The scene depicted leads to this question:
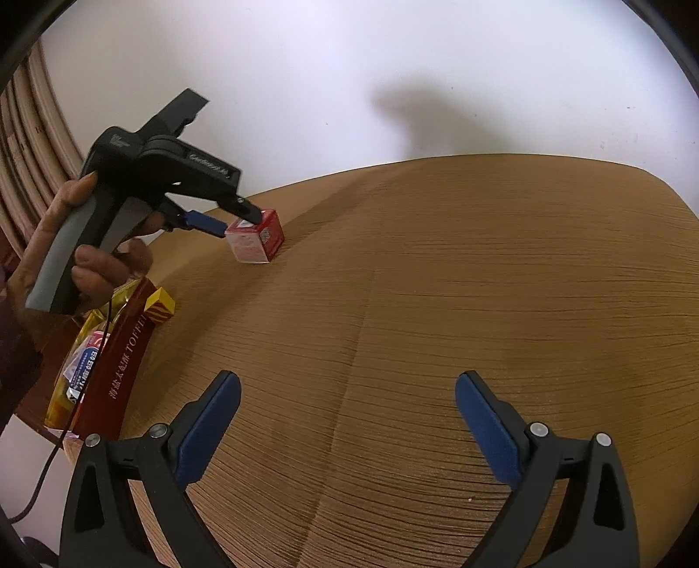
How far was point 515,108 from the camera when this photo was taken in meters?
0.244

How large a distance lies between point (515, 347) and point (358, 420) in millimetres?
99

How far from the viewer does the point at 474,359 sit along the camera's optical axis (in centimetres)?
13.6

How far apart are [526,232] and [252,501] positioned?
0.898 feet

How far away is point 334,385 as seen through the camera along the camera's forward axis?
157 mm

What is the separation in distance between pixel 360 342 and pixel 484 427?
0.104 meters

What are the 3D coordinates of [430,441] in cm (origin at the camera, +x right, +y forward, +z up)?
(4.0, 11.4, -7.2)

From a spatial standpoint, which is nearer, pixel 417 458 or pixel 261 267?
pixel 417 458

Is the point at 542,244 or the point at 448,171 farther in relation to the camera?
the point at 448,171

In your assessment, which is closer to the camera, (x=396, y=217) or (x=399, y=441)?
(x=399, y=441)

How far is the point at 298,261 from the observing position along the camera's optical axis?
0.894 ft

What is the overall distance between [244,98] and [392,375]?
0.462 m

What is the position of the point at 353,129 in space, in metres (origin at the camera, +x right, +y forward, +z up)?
(0.007, 0.345, 0.246)

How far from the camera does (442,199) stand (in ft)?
0.853

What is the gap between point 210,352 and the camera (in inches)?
8.61

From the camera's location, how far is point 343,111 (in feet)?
1.077

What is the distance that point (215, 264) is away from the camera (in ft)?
1.097

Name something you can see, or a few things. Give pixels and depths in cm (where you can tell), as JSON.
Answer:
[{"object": "red-and-gold tray", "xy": [118, 363]}, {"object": "small yellow box", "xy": [160, 305], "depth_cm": 26.6}]
